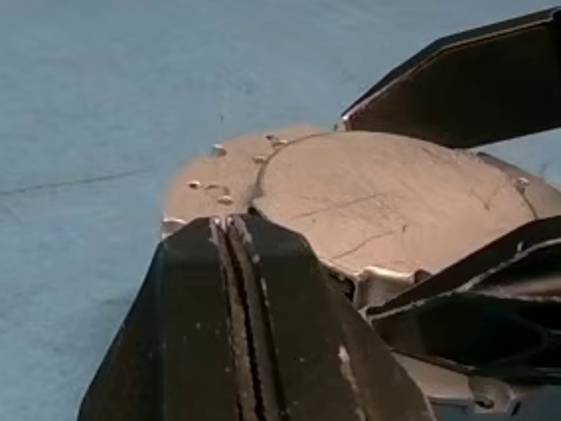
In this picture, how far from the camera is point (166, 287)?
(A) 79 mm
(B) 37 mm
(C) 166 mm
(A)
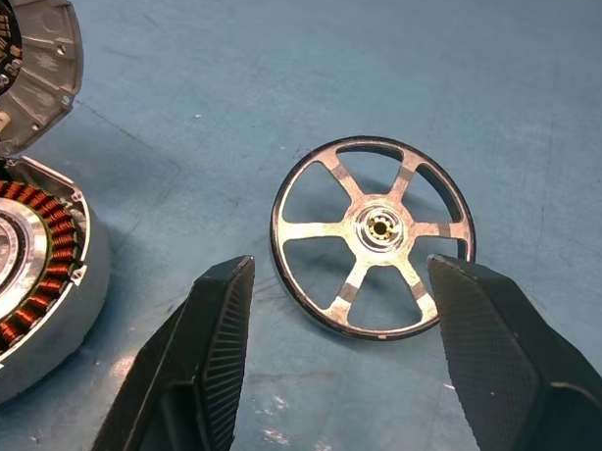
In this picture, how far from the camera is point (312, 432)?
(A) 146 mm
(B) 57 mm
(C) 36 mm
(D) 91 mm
(A)
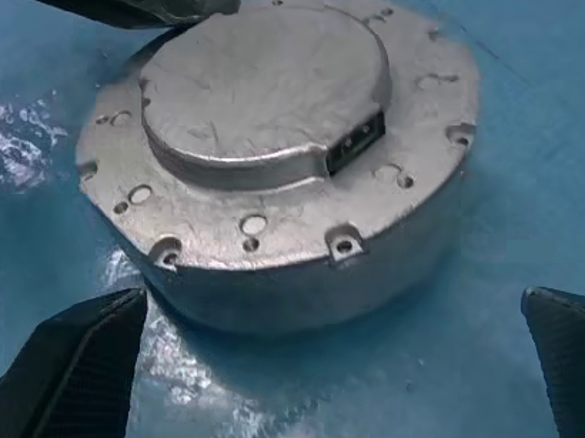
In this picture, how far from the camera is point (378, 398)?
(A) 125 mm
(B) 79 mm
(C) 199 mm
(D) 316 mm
(A)
